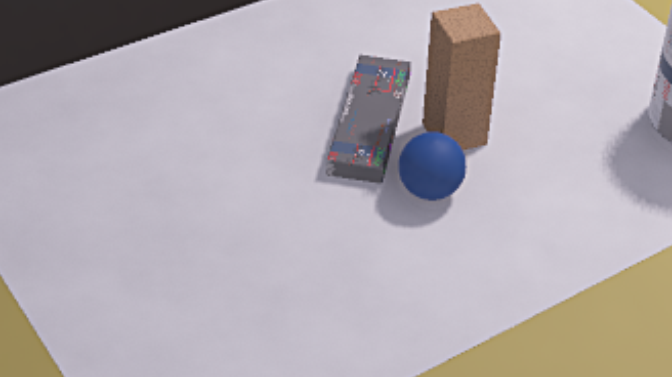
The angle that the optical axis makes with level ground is 43 deg.
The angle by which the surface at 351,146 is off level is 0 deg.
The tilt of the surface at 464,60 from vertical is 0 deg.
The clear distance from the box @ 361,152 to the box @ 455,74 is 1.5cm.
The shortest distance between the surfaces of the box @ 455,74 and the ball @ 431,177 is 1.2cm.
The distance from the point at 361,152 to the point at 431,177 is 5.5cm.
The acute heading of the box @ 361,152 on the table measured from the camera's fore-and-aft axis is 10 deg.
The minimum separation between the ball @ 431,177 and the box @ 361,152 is 1.0cm.
